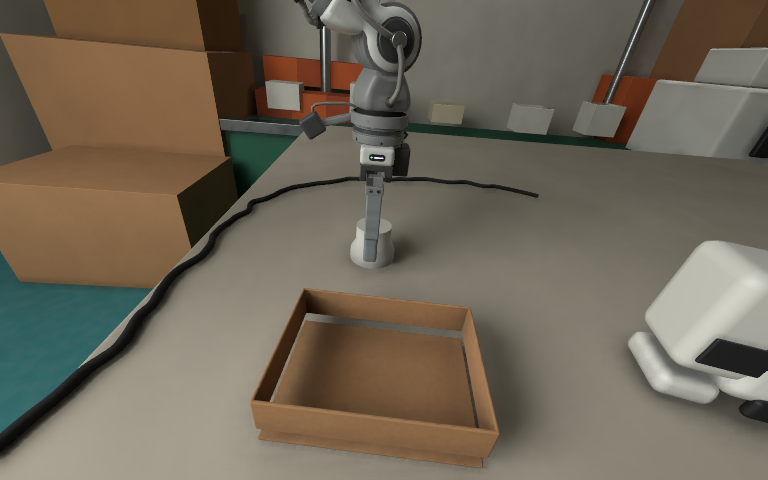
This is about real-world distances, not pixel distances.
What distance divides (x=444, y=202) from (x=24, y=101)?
7.644ft

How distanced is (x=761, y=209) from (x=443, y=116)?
1509mm

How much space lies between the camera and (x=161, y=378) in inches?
11.29

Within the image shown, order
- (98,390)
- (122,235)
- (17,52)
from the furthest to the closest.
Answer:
(17,52)
(122,235)
(98,390)

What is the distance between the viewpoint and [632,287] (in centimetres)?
47.4

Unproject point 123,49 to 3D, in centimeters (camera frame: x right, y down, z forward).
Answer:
(-119.3, -87.3, 142.9)

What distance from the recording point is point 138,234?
1.288 m

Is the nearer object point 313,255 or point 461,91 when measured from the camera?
point 313,255

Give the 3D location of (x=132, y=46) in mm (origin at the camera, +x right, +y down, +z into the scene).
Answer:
(-1148, -883, 1424)

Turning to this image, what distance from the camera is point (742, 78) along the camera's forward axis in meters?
1.655

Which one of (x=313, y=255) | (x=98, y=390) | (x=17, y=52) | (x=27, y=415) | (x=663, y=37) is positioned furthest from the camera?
(x=663, y=37)

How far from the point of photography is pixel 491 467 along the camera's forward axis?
24.6 centimetres

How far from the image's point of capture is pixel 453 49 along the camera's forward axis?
2.222m

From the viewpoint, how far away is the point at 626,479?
0.247 m

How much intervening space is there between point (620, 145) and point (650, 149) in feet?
0.861

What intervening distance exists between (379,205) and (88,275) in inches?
65.77

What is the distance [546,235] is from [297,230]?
465 millimetres

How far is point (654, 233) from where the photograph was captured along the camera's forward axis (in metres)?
0.648

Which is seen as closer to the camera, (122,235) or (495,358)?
(495,358)

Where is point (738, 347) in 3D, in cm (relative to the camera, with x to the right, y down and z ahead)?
(29.5, 9.0, 26.0)

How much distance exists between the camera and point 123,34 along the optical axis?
1.516m

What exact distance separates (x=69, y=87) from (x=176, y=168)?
2.271 ft

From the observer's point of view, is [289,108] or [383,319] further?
[289,108]
